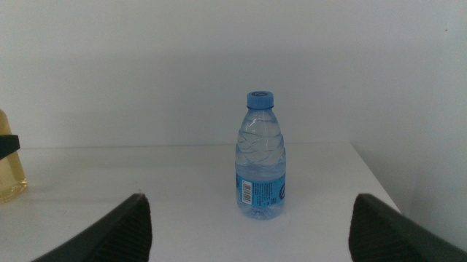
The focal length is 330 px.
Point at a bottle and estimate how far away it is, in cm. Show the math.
Position in the image: (260, 150)
Opposite edges: (260, 91), (260, 219)
Apparent size = 219 - 91 = 128 px
Physical size ≈ 16.2 cm
Distance from the camera = focal length · physical size / apparent size = 330 · 16.2 / 128 = 41.8 cm
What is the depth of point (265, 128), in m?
0.390
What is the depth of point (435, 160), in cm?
57.9
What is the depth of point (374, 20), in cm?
54.4
